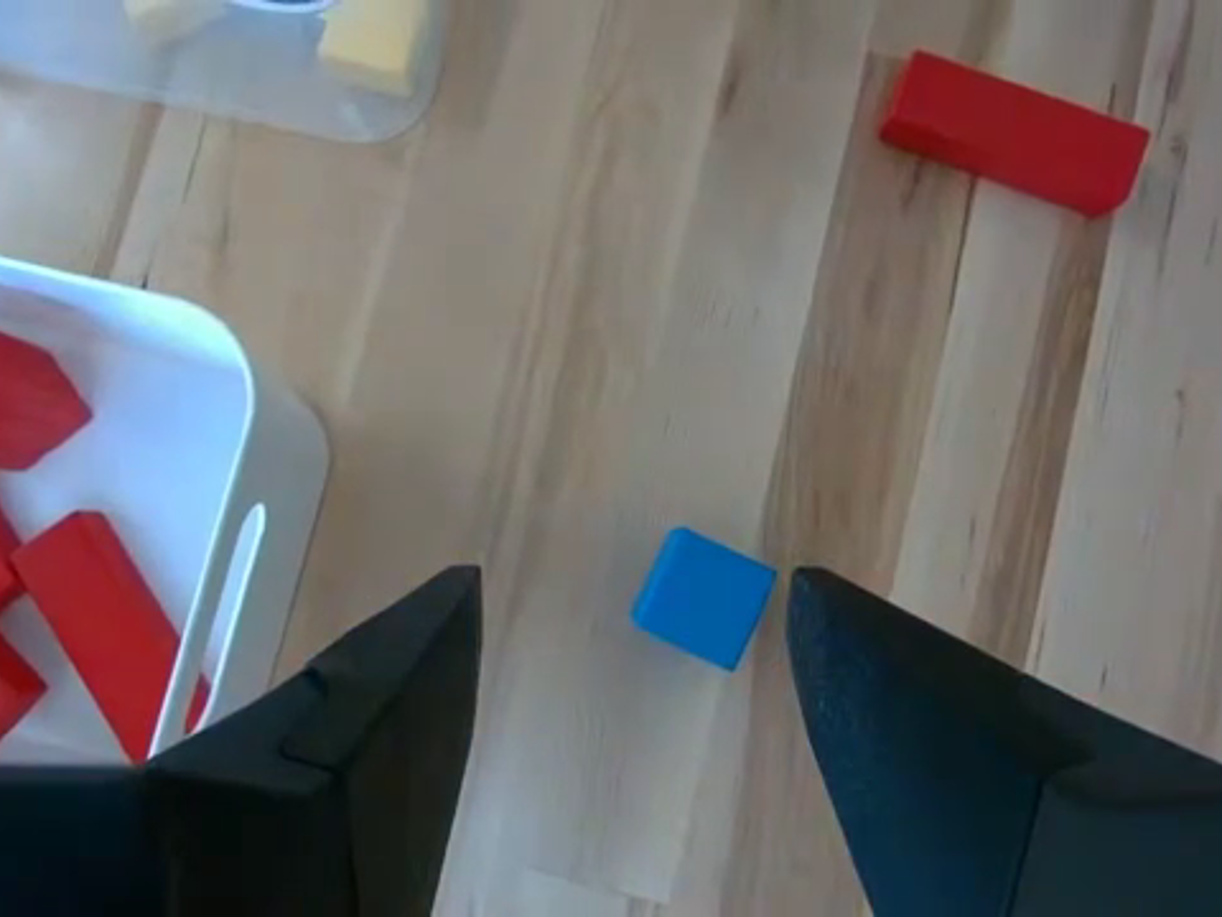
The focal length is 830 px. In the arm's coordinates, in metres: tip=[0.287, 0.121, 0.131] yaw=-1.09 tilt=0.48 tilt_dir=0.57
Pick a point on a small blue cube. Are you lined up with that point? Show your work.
Small blue cube: at (706, 589)
Going straight down, the gripper lands at: (631, 587)
Error right in the picture ~ 0.020 m
Error up in the picture ~ 0.000 m
Picture right, in the arm's axes = (cos(yaw), sin(yaw)) = (cos(-1.09), sin(-1.09)) = (0.462, -0.887)
Picture up, in the arm's axes = (-sin(yaw), cos(yaw)) = (0.887, 0.462)
Move = error right * picture right + error up * picture up = 0.020 * (0.462, -0.887) + 0.000 * (0.887, 0.462) = (0.009, -0.018) m
Goal = tip + move = (0.287, 0.121) + (0.009, -0.018) = (0.296, 0.103) m
Length of the move = sqrt(0.009**2 + (-0.018)**2) = 0.02012 m
Lined up (within 0.02 m)? 0.02012 >= 0.02, so no
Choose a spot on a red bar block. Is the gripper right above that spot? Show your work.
Red bar block: at (77, 571)
Going straight down, the gripper lands at: (631, 587)
Error right in the picture ~ -0.165 m
Error up in the picture ~ 0.005 m
Picture right, in the arm's axes = (cos(yaw), sin(yaw)) = (cos(-1.09), sin(-1.09)) = (0.462, -0.887)
Picture up, in the arm's axes = (-sin(yaw), cos(yaw)) = (0.887, 0.462)
Move = error right * picture right + error up * picture up = -0.165 * (0.462, -0.887) + 0.005 * (0.887, 0.462) = (-0.072, 0.149) m
Goal = tip + move = (0.287, 0.121) + (-0.072, 0.149) = (0.215, 0.270) m
Length of the move = sqrt((-0.072)**2 + 0.149**2) = 0.165 m
Lined up (within 0.02 m)? 0.165 >= 0.02, so no
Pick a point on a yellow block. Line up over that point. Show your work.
Yellow block: at (372, 42)
Going straight down, the gripper lands at: (631, 587)
Error right in the picture ~ -0.080 m
Error up in the picture ~ 0.169 m
Picture right, in the arm's axes = (cos(yaw), sin(yaw)) = (cos(-1.09), sin(-1.09)) = (0.462, -0.887)
Picture up, in the arm's axes = (-sin(yaw), cos(yaw)) = (0.887, 0.462)
Move = error right * picture right + error up * picture up = -0.080 * (0.462, -0.887) + 0.169 * (0.887, 0.462) = (0.113, 0.149) m
Goal = tip + move = (0.287, 0.121) + (0.113, 0.149) = (0.400, 0.270) m
Length of the move = sqrt(0.113**2 + 0.149**2) = 0.187 m
Lined up before moving (within 0.02 m)? 0.187 >= 0.02, so no
